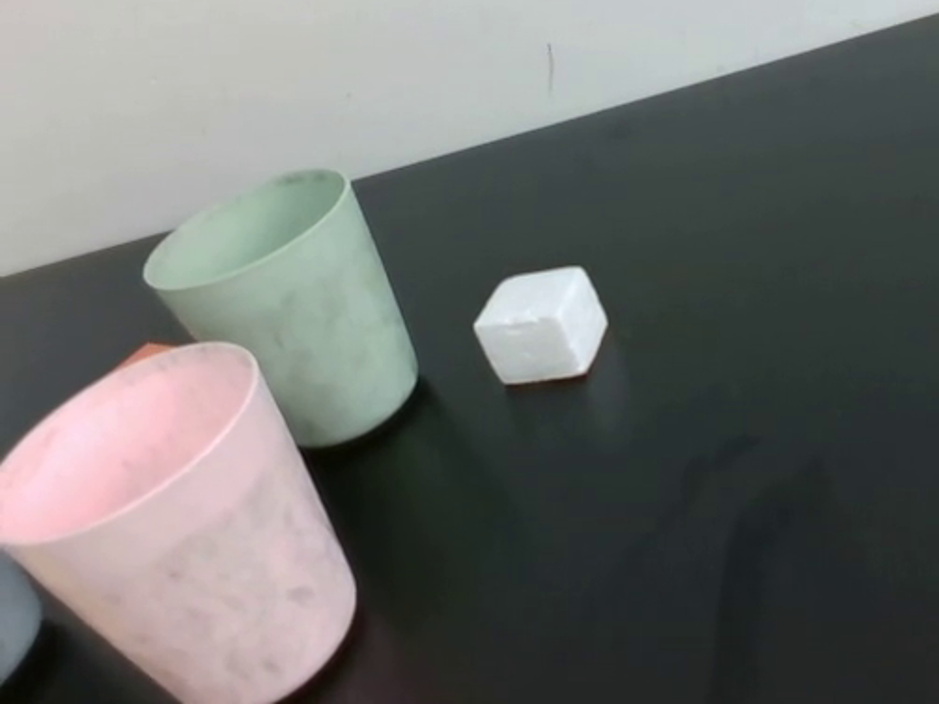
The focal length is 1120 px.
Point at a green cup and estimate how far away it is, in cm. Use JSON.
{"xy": [299, 301], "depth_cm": 38.3}
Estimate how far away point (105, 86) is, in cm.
67.6
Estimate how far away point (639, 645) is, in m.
0.282
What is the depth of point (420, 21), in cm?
61.4
